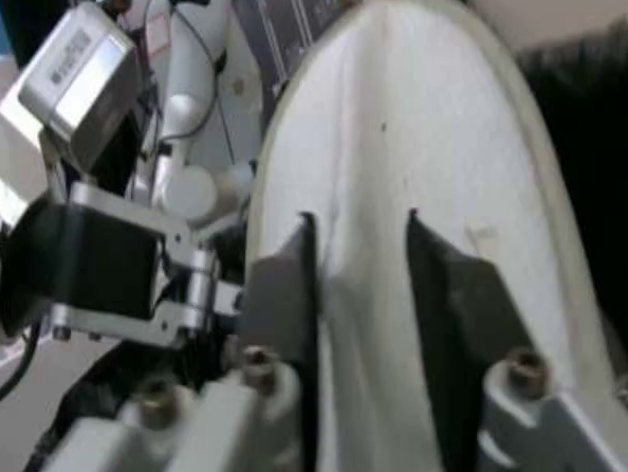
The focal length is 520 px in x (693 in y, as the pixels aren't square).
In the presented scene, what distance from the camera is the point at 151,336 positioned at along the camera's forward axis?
25.8 centimetres

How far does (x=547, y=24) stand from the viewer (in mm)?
1194

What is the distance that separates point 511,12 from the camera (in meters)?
1.28

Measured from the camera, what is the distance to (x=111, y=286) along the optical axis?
246 mm
